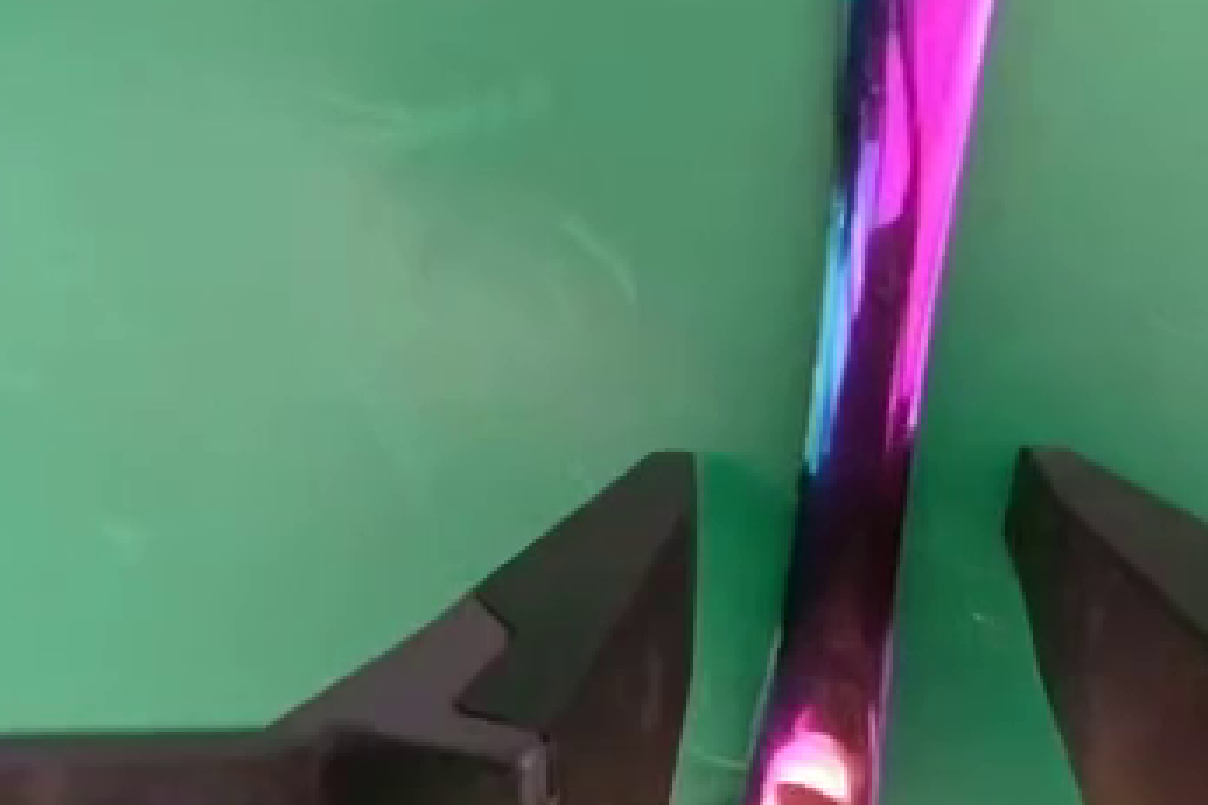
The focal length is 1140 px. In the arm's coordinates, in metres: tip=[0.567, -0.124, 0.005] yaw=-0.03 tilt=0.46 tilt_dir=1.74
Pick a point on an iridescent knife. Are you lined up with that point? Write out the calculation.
Iridescent knife: pixel (898, 194)
Spot straight below the gripper: (881, 506)
Offset right in the picture ≈ 0.002 m
Offset up in the picture ≈ 0.028 m
Picture right, in the arm's axes = (cos(yaw), sin(yaw)) = (cos(-0.03), sin(-0.03)) = (1.000, -0.030)
Picture up, in the arm's axes = (-sin(yaw), cos(yaw)) = (0.030, 1.000)
Move = offset right × picture right + offset up × picture up = 0.002 × (1.000, -0.030) + 0.028 × (0.030, 1.000) = (0.003, 0.028) m
Target = tip + move = (0.567, -0.124) + (0.003, 0.028) = (0.570, -0.096) m
Length of the move = √(0.003² + 0.028²) = 0.028 m
Lined up (within 0.02 m)? 0.028 ≥ 0.02, so no
